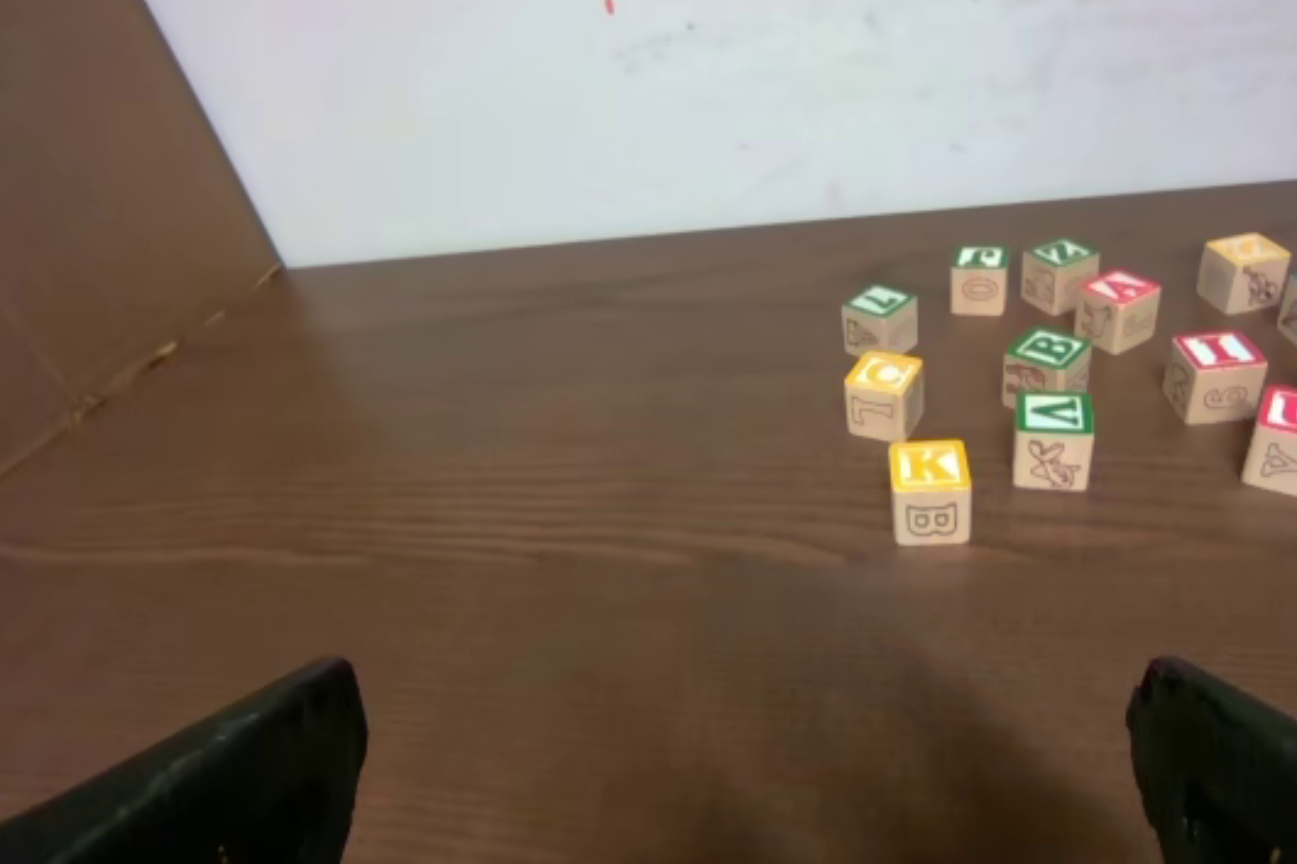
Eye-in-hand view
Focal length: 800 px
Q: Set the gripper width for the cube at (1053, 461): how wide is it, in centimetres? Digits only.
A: 2.9
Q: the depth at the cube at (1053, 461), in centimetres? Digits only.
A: 32.9
